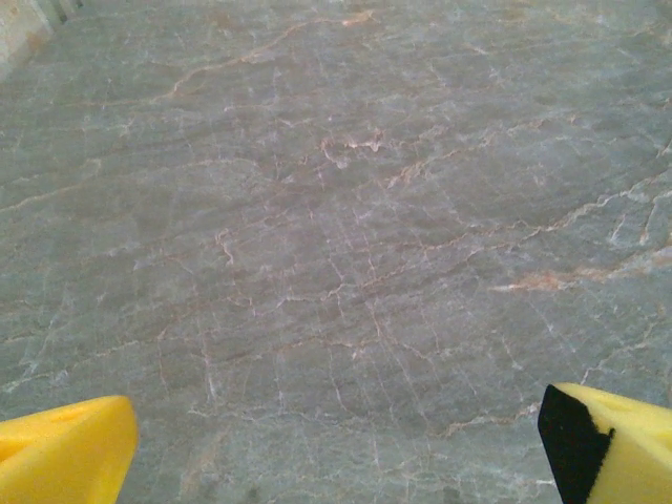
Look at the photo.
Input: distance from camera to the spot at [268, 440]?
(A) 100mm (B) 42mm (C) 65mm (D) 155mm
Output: D
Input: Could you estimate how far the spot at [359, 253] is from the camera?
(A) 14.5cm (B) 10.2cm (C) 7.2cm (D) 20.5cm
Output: D
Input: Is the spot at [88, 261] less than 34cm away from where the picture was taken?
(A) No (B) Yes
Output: B
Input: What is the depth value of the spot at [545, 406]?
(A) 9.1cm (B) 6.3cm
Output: A
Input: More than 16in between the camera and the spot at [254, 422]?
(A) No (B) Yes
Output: A
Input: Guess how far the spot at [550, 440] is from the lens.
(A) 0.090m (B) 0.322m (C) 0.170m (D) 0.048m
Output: A
